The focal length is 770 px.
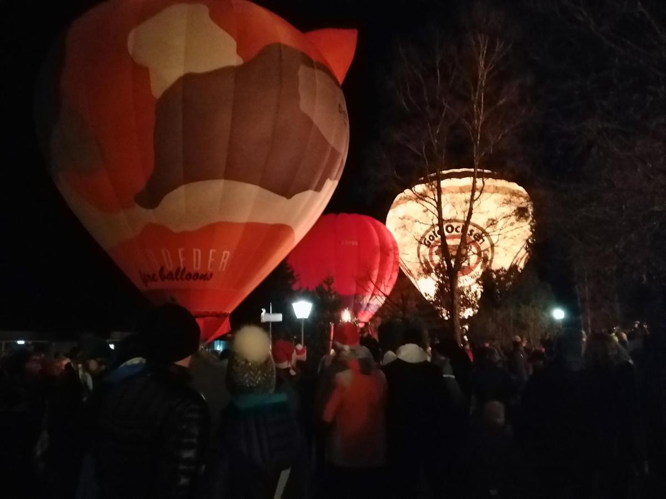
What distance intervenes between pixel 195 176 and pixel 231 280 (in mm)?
1648

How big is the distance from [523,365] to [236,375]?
7157 millimetres

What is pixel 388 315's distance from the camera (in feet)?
90.7

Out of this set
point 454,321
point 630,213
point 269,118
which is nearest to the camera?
point 630,213

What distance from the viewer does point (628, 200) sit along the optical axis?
8922 mm

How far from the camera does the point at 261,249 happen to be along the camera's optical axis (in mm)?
11281

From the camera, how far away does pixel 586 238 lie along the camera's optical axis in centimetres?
1012

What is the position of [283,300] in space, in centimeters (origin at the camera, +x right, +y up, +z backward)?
(-178, -182, -2770)

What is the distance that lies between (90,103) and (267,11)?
2901 mm

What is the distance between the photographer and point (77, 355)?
6629 millimetres

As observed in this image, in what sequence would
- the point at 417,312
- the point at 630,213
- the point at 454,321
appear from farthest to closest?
1. the point at 417,312
2. the point at 454,321
3. the point at 630,213

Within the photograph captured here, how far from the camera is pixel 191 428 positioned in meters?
2.53

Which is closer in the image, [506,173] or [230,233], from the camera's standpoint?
[230,233]

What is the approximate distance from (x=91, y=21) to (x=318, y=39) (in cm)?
373

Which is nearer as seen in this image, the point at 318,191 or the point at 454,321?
the point at 318,191

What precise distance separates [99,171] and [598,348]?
25.4ft

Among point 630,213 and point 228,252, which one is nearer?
point 630,213

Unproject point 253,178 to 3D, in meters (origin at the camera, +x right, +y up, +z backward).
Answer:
(-1.09, 0.97, -10.64)

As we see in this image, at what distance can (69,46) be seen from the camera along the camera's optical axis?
11070mm

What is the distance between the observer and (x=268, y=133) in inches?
419

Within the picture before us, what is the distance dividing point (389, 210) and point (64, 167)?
16698 millimetres

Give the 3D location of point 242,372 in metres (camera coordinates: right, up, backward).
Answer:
(-0.34, -0.47, -2.92)

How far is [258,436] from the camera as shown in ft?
9.42
